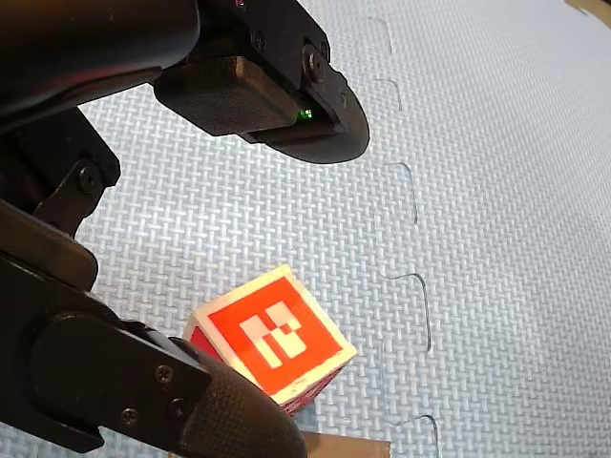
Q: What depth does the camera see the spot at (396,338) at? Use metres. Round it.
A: About 0.19 metres from the camera.
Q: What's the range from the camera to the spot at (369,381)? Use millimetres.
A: 183 millimetres from the camera.
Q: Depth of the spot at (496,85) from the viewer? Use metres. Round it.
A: About 0.28 metres from the camera.
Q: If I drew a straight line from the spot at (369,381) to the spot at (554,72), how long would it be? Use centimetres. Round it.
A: 23 centimetres
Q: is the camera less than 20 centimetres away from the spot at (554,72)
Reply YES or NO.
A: NO
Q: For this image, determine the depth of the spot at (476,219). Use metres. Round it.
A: Around 0.23 metres.
